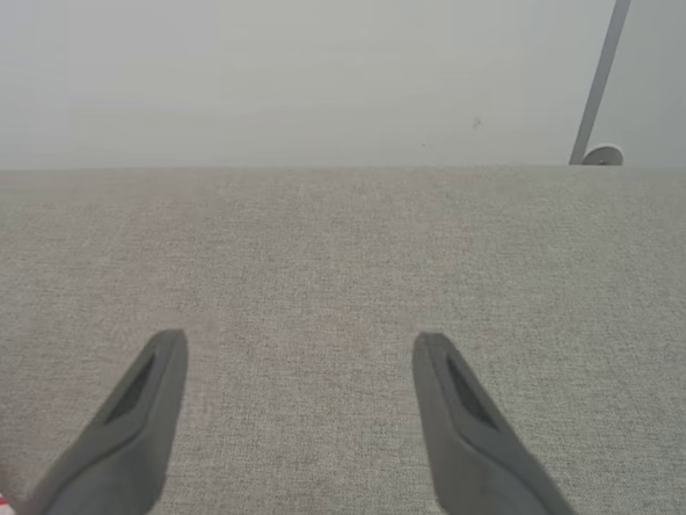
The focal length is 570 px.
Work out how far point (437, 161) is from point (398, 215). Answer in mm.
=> 264 millimetres
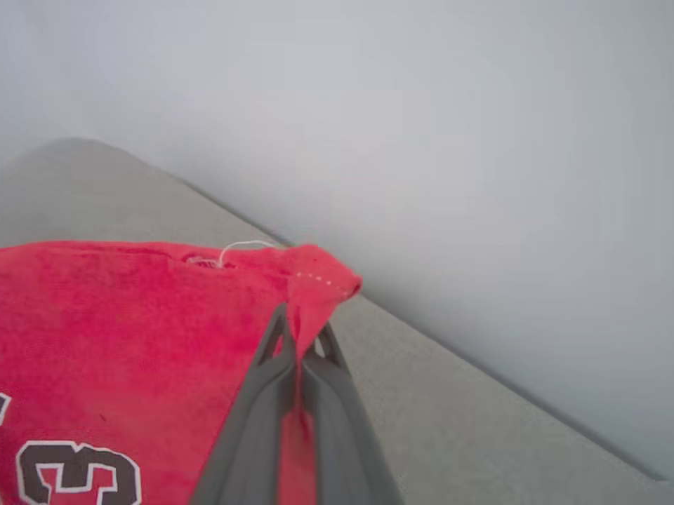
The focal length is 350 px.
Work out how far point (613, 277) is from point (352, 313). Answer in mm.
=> 227 millimetres
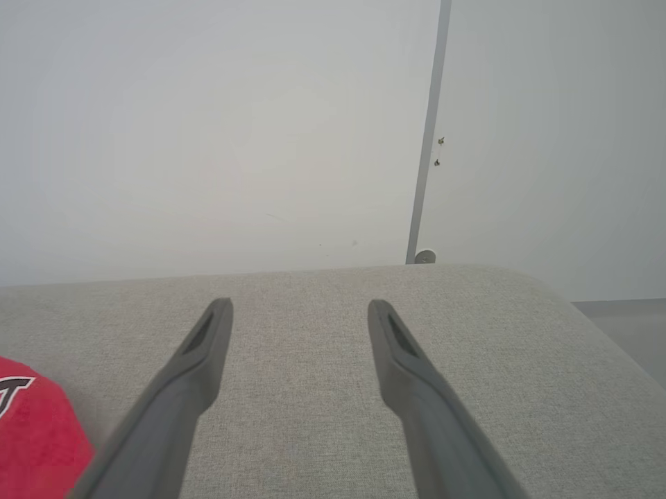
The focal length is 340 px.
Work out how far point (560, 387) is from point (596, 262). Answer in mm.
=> 600 millimetres
